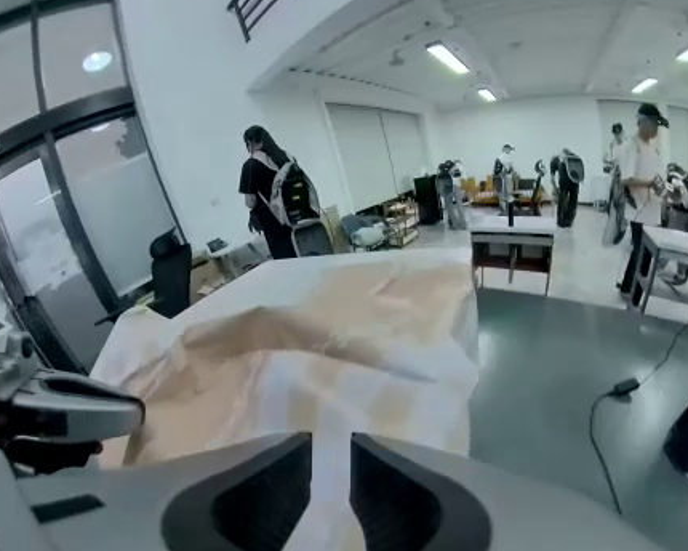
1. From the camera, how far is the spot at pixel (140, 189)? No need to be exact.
1.9 m
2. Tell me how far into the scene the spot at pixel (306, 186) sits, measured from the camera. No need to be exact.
1.7 m
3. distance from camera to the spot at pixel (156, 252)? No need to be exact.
1.5 m
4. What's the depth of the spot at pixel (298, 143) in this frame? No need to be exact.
3.0 m
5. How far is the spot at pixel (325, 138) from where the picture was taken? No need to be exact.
3.3 m
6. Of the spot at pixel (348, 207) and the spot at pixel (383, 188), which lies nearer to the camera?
The spot at pixel (348, 207)
